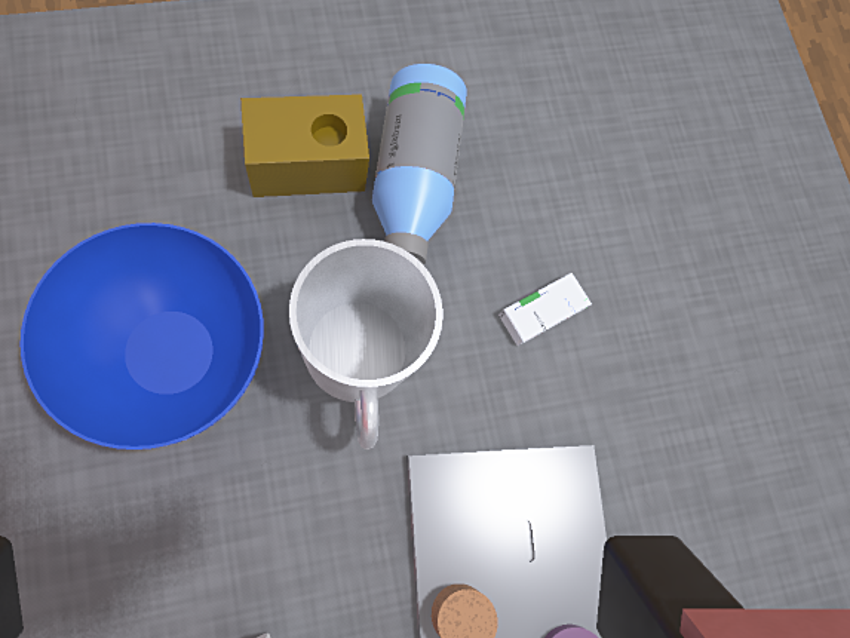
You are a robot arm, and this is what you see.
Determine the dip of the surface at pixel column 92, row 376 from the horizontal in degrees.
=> approx. 46°
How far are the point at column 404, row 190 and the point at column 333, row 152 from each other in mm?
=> approx. 55 millimetres
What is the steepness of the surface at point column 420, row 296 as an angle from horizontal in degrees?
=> approx. 87°
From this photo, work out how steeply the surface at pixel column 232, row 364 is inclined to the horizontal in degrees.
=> approx. 46°
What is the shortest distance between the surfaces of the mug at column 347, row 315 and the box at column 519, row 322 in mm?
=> approx. 68 millimetres
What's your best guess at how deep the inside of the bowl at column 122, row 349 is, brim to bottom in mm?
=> approx. 57 millimetres
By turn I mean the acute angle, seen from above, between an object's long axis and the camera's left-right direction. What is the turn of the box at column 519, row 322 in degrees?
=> approx. 30°
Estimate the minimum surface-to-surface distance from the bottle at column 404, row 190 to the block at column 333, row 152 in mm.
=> approx. 6 millimetres
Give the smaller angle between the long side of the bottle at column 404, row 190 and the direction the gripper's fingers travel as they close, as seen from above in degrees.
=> approx. 82°
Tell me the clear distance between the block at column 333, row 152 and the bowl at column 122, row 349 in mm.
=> approx. 60 millimetres
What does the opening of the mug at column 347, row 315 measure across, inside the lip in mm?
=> approx. 76 millimetres
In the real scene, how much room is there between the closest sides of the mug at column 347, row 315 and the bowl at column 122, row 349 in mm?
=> approx. 19 millimetres
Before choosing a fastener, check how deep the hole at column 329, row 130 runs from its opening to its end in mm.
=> approx. 15 millimetres
